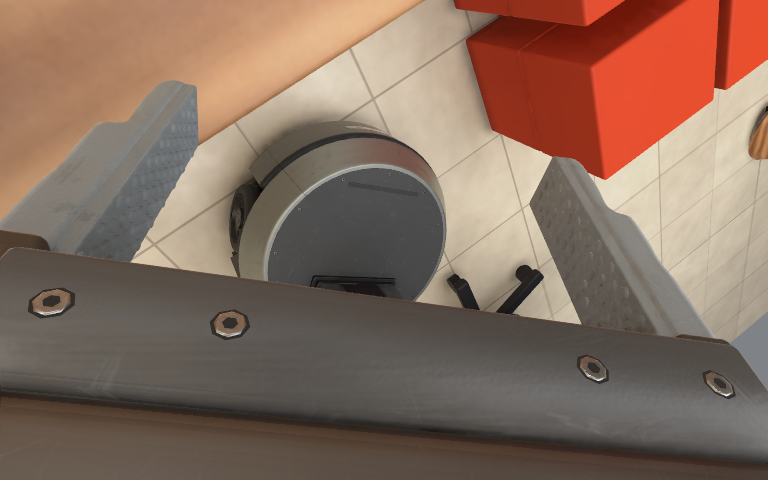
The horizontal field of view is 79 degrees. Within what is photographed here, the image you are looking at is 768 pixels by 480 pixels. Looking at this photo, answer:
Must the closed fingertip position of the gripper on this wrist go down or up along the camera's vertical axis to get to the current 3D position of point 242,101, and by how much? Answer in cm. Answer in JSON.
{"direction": "up", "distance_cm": 3.6}

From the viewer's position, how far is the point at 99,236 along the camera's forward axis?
87mm

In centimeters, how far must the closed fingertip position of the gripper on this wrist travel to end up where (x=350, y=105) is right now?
110.8

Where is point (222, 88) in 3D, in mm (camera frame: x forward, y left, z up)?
(214, 74, 69)

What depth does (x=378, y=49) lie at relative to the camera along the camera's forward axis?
3.850ft

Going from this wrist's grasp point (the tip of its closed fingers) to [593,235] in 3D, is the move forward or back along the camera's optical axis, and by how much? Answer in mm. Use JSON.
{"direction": "back", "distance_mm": 26}

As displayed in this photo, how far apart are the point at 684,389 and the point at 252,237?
1004 mm

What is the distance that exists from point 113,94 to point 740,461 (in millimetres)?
227

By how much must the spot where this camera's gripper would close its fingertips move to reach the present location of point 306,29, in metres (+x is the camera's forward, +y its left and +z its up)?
(0.068, 0.034, 0.069)

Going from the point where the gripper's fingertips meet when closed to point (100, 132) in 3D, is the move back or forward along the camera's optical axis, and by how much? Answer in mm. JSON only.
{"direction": "back", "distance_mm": 44}

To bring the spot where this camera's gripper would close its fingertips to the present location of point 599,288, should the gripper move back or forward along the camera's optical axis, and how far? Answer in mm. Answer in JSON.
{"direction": "back", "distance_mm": 32}

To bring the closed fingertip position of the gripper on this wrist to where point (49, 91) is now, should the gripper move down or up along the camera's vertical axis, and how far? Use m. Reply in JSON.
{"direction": "up", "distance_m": 0.030}

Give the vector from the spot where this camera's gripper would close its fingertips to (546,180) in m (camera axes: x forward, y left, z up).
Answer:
(0.004, -0.055, -0.009)

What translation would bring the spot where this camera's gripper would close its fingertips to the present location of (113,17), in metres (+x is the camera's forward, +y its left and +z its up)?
(0.034, 0.104, 0.058)

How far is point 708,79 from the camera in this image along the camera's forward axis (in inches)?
43.67

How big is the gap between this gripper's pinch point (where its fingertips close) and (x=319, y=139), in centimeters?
92.3

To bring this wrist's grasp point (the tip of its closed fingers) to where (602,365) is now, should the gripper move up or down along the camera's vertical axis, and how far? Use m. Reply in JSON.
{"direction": "down", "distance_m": 0.047}

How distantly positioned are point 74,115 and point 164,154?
0.363 ft

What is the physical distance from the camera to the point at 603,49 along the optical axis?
37.60 inches

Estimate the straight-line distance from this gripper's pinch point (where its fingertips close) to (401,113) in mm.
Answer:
1180
